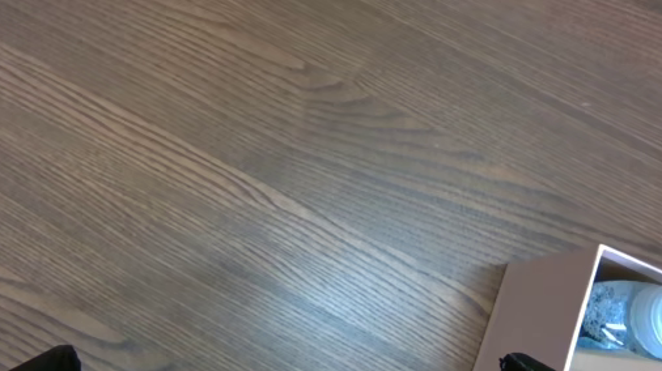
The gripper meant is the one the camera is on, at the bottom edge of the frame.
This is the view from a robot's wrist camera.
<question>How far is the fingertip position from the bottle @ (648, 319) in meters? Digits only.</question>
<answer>0.251</answer>
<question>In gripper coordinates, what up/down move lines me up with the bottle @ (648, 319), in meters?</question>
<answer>0.086 down</answer>
